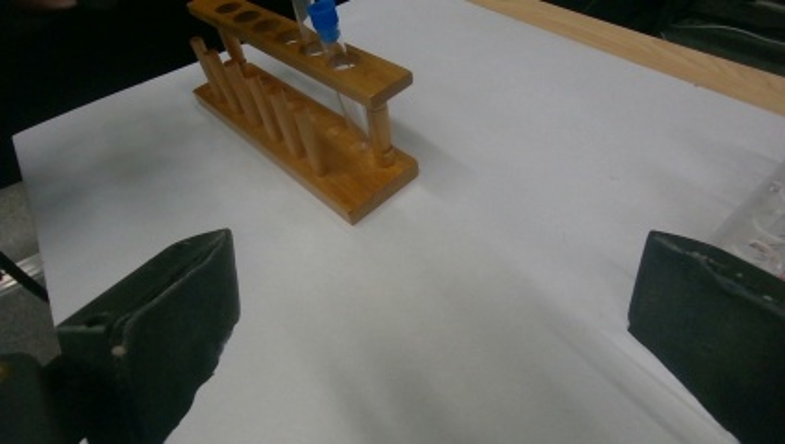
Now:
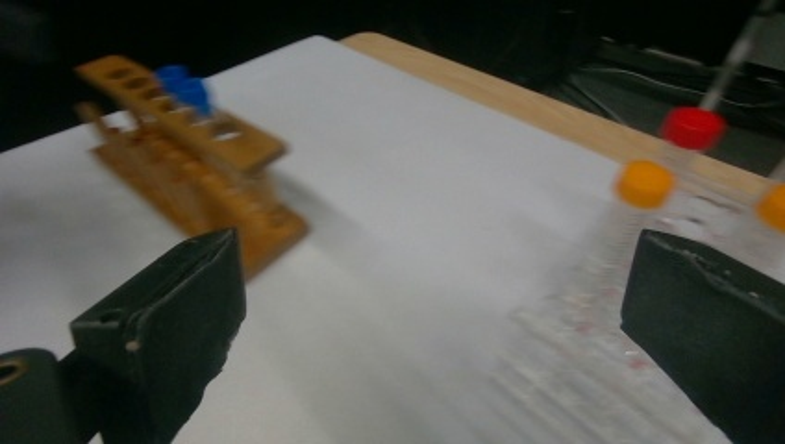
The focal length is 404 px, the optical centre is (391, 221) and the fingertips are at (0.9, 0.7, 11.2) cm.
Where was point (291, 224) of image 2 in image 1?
[403, 164]
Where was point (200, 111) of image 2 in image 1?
[325, 38]
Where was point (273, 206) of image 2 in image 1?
[387, 143]
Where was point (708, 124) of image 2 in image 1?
out of view
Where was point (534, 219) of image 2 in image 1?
[665, 169]
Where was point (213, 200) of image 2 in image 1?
[322, 137]
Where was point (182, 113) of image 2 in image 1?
[299, 44]
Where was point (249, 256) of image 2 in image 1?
[357, 195]
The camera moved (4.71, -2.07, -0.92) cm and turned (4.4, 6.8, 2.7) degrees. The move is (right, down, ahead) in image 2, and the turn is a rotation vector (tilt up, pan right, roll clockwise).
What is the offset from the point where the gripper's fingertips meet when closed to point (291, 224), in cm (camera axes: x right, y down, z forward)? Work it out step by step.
Match in image 1: (403, 164)
Lens distortion: small
Corrected for the turn = (403, 164) rotated by (-4.4, -6.8, -2.7) degrees = (353, 196)
Parallax in x = 353 - 291 = 62 px
Pixels from centre = 353 - 391 = -38 px
Depth = (focal length · move right - pixels from centre · move ahead) / parallax = (404 · 4.71 - (-38) · (-0.92)) / 62 = (1902.84 - 34.96) / 62 = 1867.88 / 62 = 30.1 cm
Right of the camera = (x - centre x) · depth / focal length = (291 - 391) · 30.1 / 404 = -7.5 cm
Down from the camera = (y - centre y) · depth / focal length = (224 - 221) · 30.1 / 404 = 0.2 cm
Offset = (right, down, depth) - fingertips = (-7.5, 0.2, 30.1) - (0.9, 0.7, 11.2) = (-8.4, -0.5, 18.9) cm
Between the fingers? no
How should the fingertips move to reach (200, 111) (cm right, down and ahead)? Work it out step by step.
Match in image 1: (325, 38)
Lens distortion: small
Corrected for the turn = (325, 38) rotated by (-4.4, -6.8, -2.7) degrees = (270, 74)
Parallax in x = 270 - 200 = 70 px
Pixels from centre = 270 - 391 = -121 px
Depth = (focal length · move right - pixels from centre · move ahead) / parallax = (404 · 4.71 - (-121) · (-0.92)) / 70 = (1902.84 - 111.32) / 70 = 1791.52 / 70 = 25.6 cm
Right of the camera = (x - centre x) · depth / focal length = (200 - 391) · 25.6 / 404 = -12.1 cm
Down from the camera = (y - centre y) · depth / focal length = (111 - 221) · 25.6 / 404 = -7.0 cm
Offset = (right, down, depth) - fingertips = (-12.1, -7.0, 25.6) - (0.9, 0.7, 11.2) = (-13.0, -7.7, 14.4) cm
Between the fingers? no
